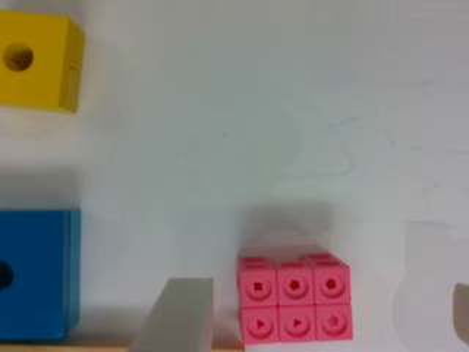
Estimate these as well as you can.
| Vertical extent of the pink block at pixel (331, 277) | 3.9 centimeters |
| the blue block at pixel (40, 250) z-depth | 24.5 centimeters |
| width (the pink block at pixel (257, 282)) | 2.0 centimeters |
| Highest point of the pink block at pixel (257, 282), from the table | 3.9 centimeters |
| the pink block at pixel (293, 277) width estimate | 1.8 centimeters |
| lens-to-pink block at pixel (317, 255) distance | 27.1 centimeters |
